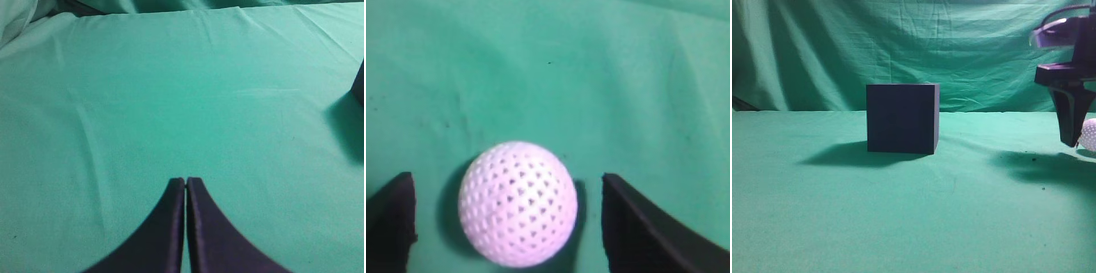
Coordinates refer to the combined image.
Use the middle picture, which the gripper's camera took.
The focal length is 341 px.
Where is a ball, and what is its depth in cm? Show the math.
Location: (518, 203)
Edges: (458, 194), (576, 214)
Span in pixels = sqrt((576 - 458)**2 + (214 - 194)**2) = 120 px
Actual span ~ 4.0 cm
Depth = focal length * actual span / span in pixels = 341 * 4.0 / 120 = 11.4 cm
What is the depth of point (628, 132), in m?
0.14
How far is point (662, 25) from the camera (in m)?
0.14
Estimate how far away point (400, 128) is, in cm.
13.8
